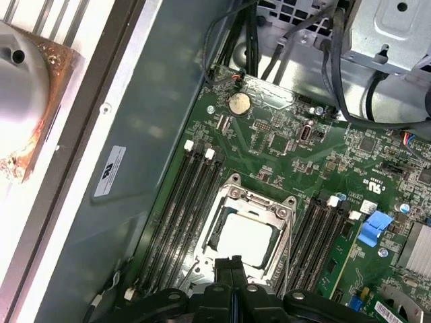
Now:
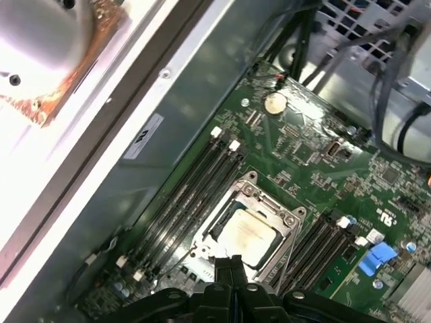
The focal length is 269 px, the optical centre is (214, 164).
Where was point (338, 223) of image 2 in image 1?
[328, 203]
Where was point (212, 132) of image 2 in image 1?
[185, 147]
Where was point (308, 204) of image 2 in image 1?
[296, 192]
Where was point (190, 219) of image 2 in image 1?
[186, 236]
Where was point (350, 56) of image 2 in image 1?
[300, 40]
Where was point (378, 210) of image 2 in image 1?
[364, 180]
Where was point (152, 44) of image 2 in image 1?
[86, 83]
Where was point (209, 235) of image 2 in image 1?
[208, 247]
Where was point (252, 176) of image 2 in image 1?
[235, 179]
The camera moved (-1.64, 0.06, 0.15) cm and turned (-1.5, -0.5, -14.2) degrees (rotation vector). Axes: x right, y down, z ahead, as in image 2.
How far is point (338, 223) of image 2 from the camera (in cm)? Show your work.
Match in image 1: (328, 203)
Lens distortion: small
With the camera's turn undone = (328, 203) rotated by (1.5, 0.5, 14.2) degrees = (318, 223)
Disparity in x = 318 - 338 = -20 px
Pixels from centre = 318 - 214 = 104 px
Depth = (focal length × move right - pixels from centre × move ahead) / disparity = (269 × (-1.64) - 104 × 0.15) / (-20) = (-441.16 - 15.6) / (-20) = -456.76 / (-20) = 22.8 cm
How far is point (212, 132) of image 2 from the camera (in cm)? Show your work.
Match in image 1: (185, 147)
Lens distortion: small
With the camera's turn undone = (185, 147) rotated by (1.5, 0.5, 14.2) degrees = (193, 134)
Disparity in x = 193 - 212 = -19 px
Pixels from centre = 193 - 214 = -21 px
Depth = (focal length × move right - pixels from centre × move ahead) / disparity = (269 × (-1.64) - (-21) × 0.15) / (-19) = (-441.16 - (-3.15)) / (-19) = -438.01 / (-19) = 23.1 cm
